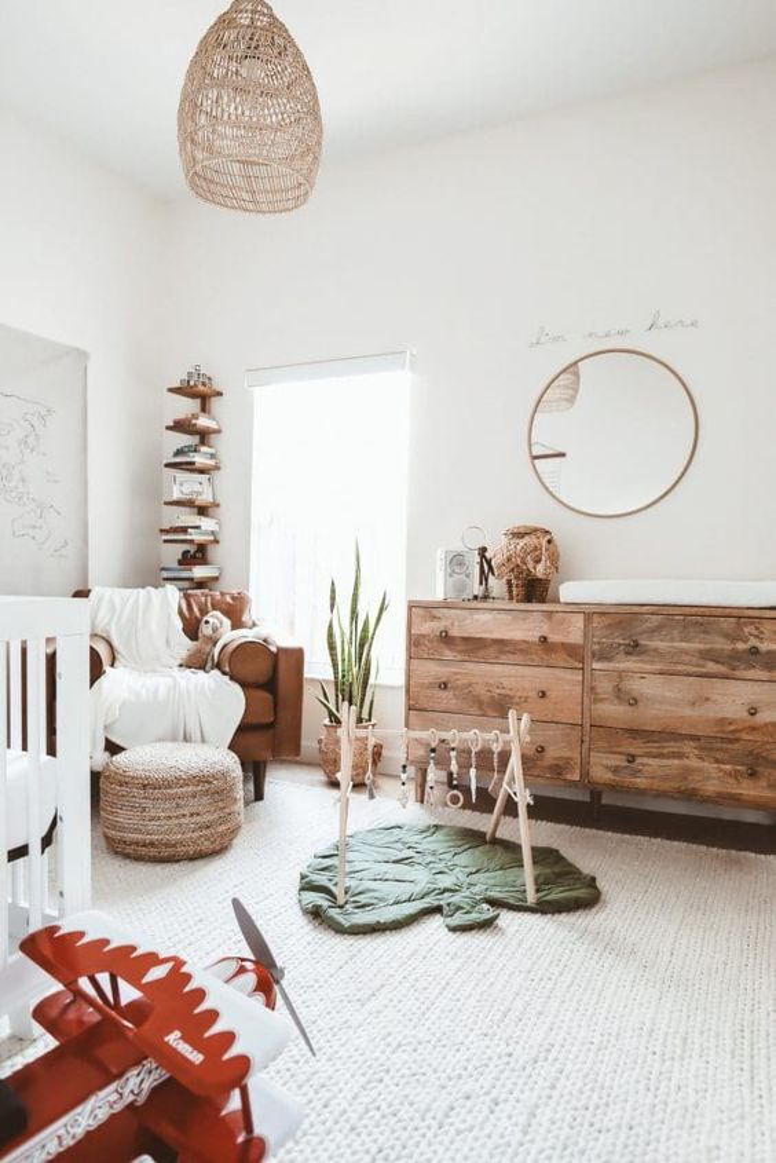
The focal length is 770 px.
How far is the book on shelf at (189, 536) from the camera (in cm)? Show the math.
Opposite edges: (160, 536), (218, 536)
True size: about 30.7 cm
Size in the image = 218 - 160 = 58 px
Distance from the camera = focal length * true size / size in the image = 770 * 30.7 / 58 = 407.6 cm
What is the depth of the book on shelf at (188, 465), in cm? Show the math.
Opposite edges: (165, 464), (218, 466)
True size: about 28.0 cm
Size in the image = sqrt((218 - 165)^2 + (466 - 464)^2) = 53 px
Distance from the camera = focal length * true size / size in the image = 770 * 28.0 / 53 = 406.8 cm
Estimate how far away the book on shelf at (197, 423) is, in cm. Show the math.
Opposite edges: (171, 420), (220, 428)
True size: about 25.7 cm
Size in the image = sqrt((220 - 171)^2 + (428 - 420)^2) = 50 px
Distance from the camera = focal length * true size / size in the image = 770 * 25.7 / 50 = 395.8 cm
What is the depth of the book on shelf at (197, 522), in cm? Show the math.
Opposite edges: (173, 519), (218, 526)
True size: about 24.4 cm
Size in the image = sqrt((218 - 173)^2 + (526 - 519)^2) = 46 px
Distance from the camera = focal length * true size / size in the image = 770 * 24.4 / 46 = 408.4 cm
